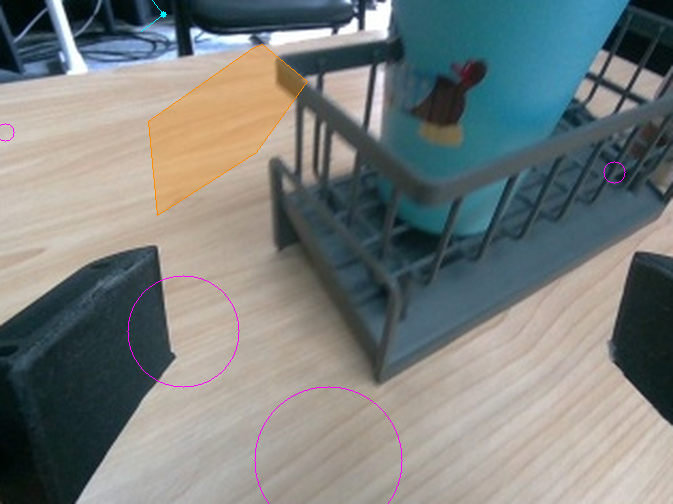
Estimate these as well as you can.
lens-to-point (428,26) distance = 14 centimetres
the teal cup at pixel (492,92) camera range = 14 centimetres
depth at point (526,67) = 14 centimetres
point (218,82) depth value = 38 centimetres
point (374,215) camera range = 21 centimetres
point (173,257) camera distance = 24 centimetres
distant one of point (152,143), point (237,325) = point (152,143)
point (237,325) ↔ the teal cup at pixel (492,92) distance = 14 centimetres
